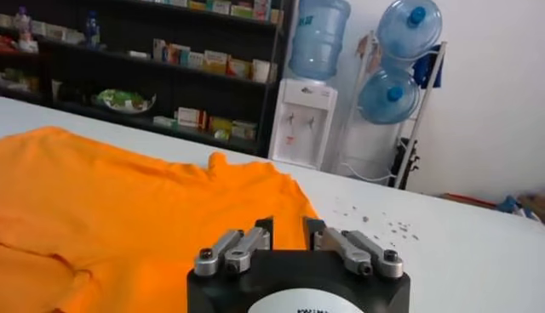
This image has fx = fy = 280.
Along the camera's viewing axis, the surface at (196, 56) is 172.3cm out.
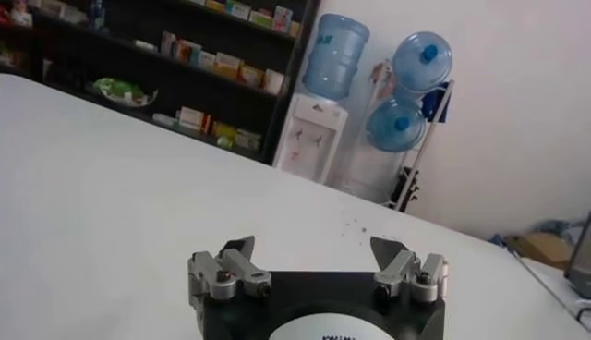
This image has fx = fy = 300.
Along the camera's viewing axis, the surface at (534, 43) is 166.8cm out.
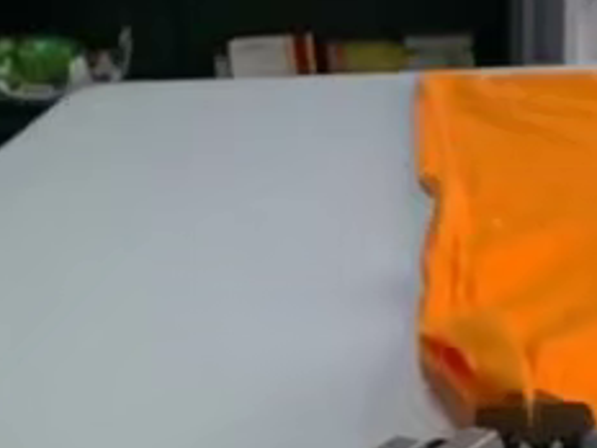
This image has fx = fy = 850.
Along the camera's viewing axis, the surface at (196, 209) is 46.0cm out.
